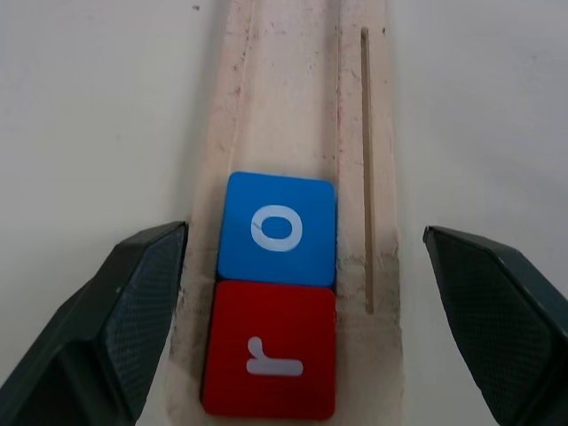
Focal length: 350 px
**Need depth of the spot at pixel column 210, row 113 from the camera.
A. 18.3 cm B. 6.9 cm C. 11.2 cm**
C. 11.2 cm

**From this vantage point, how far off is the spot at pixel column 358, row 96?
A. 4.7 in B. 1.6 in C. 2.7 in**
A. 4.7 in

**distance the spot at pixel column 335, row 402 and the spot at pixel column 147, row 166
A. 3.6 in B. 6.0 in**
A. 3.6 in

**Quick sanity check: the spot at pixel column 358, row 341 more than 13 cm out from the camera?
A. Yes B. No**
B. No

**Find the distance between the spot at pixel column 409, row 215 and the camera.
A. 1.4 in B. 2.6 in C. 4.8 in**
C. 4.8 in

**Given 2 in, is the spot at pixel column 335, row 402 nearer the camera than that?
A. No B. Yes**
A. No

